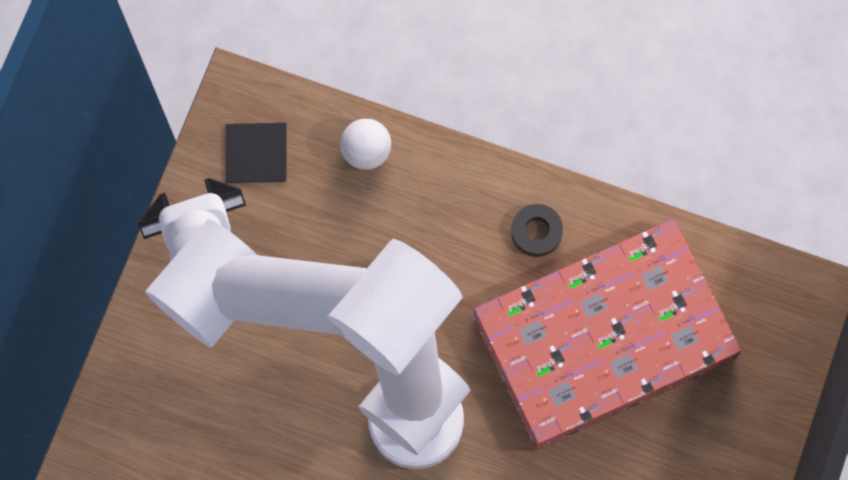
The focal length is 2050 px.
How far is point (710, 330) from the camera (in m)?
2.59
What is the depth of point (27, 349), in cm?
291.2
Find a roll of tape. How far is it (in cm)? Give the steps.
Location: (544, 217)
Edges: (537, 204), (537, 256)
Size in the image = 256 - 204 = 52 px
True size ≈ 6.9 cm
Distance from the camera = focal length · true size / size in the image = 2050 · 6.9 / 52 = 272.0 cm
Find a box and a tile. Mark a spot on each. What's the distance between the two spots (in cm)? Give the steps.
Box: at (605, 334), depth ≈ 258.7 cm
Tile: at (255, 152), depth ≈ 270.9 cm
Difference across the image ≈ 51.0 cm
Depth difference = 270.9 - 258.7 = 12.2 cm
Total distance = √(difference across the image² + depth difference²) = √(51.0² + 12.2²) = 52.4 cm
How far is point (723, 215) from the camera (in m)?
3.52
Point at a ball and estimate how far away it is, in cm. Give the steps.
Location: (365, 144)
Edges: (340, 144), (390, 144)
Size in the image = 390 - 340 = 50 px
True size ≈ 6.5 cm
Distance from the camera = focal length · true size / size in the image = 2050 · 6.5 / 50 = 266.5 cm
